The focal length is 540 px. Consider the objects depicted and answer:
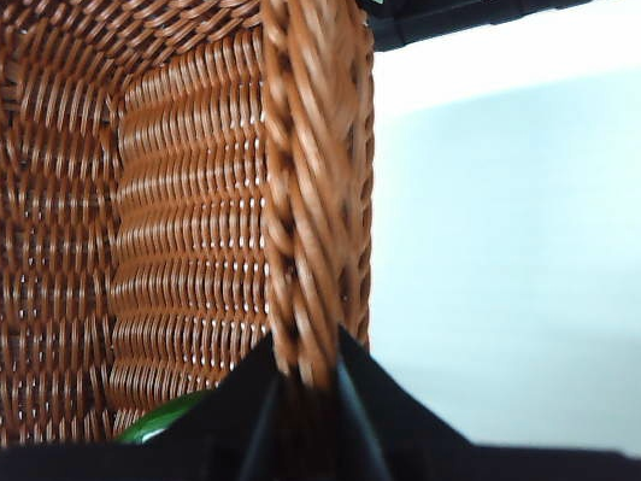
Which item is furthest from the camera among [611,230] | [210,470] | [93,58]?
[611,230]

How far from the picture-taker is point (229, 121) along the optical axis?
0.697 feet

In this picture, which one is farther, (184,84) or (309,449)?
(184,84)

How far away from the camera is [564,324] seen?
0.954 ft

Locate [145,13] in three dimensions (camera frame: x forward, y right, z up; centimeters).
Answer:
(21.8, -7.1, 9.2)

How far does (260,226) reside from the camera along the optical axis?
0.651 feet

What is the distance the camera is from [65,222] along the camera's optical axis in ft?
0.799

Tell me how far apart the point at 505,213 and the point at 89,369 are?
9.78 inches

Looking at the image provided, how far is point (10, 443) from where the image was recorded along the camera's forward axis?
0.705 ft

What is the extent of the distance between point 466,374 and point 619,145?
158 millimetres

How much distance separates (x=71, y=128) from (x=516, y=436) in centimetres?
26.3

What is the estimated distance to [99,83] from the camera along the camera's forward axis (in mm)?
250

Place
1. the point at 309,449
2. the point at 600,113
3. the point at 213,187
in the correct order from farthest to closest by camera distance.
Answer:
the point at 600,113 > the point at 213,187 > the point at 309,449

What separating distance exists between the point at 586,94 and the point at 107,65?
0.922 feet

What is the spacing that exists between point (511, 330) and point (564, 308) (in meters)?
0.030

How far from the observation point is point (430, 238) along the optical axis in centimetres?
36.0

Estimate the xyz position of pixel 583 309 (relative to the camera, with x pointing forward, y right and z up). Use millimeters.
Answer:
(289, 137, -36)

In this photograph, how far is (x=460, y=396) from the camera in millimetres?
304

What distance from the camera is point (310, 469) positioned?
4.15 inches

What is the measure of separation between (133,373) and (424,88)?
307 mm

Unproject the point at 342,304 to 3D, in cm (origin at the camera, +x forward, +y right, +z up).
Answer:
(12.3, 0.5, -1.4)

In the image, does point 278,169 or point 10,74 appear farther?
point 10,74

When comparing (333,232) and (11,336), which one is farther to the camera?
(11,336)
